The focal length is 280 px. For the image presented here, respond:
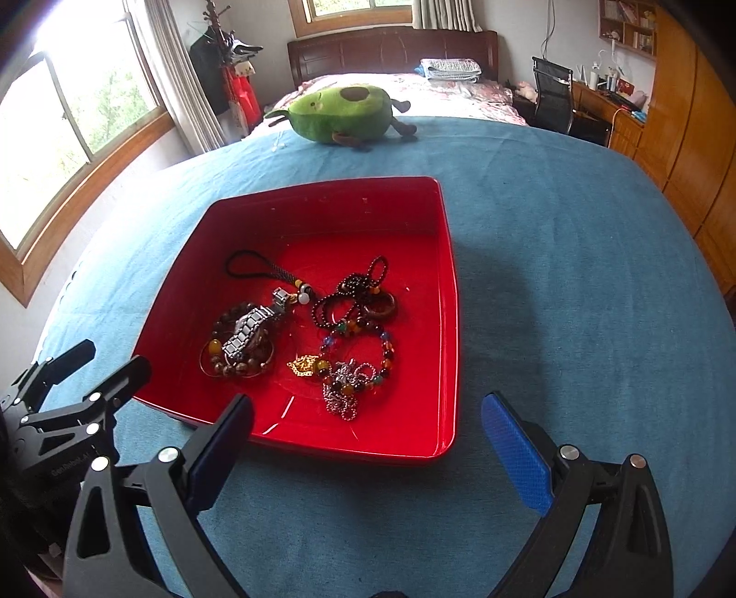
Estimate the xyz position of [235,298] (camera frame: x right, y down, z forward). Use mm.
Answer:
(-140, -16, 279)

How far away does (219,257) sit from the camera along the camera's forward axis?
300 millimetres

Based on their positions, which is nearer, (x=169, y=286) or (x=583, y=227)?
(x=169, y=286)

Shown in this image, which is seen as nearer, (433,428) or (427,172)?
(433,428)

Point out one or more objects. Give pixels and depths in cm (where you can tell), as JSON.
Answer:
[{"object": "silver metal watch", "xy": [248, 331], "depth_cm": 22.6}, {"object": "green avocado plush toy", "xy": [345, 113], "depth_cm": 37.5}, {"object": "blue cloth", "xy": [575, 258], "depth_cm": 24.8}, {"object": "brown bead bracelet", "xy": [221, 364]}, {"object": "gold pendant", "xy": [306, 366], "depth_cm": 22.2}, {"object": "black cord lanyard", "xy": [257, 267]}]

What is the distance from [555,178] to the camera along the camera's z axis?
1.079ft

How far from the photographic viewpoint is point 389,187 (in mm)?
249

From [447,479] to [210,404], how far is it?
0.678 feet

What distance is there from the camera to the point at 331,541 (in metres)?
0.152

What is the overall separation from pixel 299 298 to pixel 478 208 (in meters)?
0.229

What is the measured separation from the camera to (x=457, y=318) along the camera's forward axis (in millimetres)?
158

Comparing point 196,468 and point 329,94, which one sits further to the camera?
point 329,94

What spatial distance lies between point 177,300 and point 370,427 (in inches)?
8.51

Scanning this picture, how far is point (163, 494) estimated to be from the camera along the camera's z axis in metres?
0.046

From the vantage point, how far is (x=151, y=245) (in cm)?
38.1

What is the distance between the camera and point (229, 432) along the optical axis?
0.270 ft

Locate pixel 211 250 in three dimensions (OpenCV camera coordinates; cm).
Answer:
(-17.7, -7.2, 28.1)

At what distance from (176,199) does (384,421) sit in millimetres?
585
